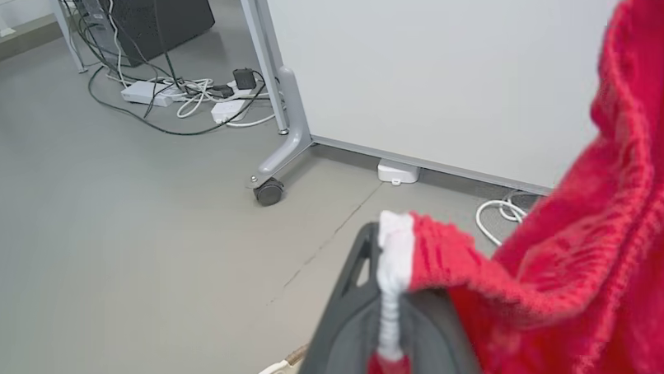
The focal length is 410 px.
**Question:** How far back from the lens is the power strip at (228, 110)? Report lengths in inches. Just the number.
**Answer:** 51.2

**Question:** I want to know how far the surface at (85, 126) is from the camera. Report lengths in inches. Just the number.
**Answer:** 55.3

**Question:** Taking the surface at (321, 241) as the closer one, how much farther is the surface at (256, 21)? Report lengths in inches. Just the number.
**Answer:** 8.3

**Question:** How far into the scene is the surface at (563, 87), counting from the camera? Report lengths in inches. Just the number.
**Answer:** 22.4

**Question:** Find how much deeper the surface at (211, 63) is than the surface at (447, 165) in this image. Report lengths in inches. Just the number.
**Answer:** 38.7

